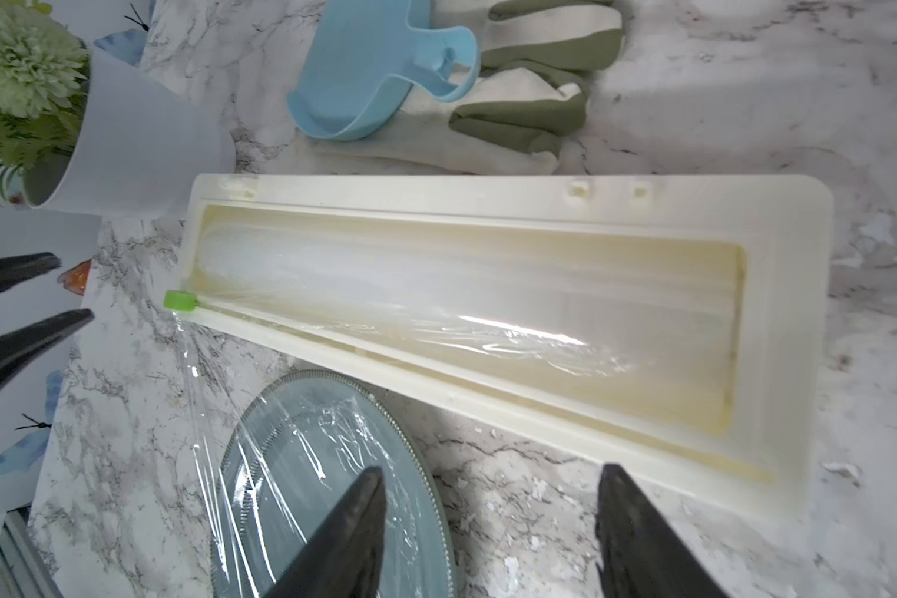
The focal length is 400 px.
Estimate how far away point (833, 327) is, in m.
0.164
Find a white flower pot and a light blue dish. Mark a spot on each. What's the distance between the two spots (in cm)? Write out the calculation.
White flower pot: at (149, 139), depth ≈ 31.2 cm
Light blue dish: at (377, 49), depth ≈ 29.3 cm
Offset in the image plane ≈ 19.4 cm
Depth offset = 31.2 - 29.3 = 1.9 cm
Distance = sqrt(offset in the image plane^2 + depth offset^2) = sqrt(19.4^2 + 1.9^2) = 19.5 cm
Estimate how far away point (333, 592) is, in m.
0.066
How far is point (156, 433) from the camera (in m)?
0.396
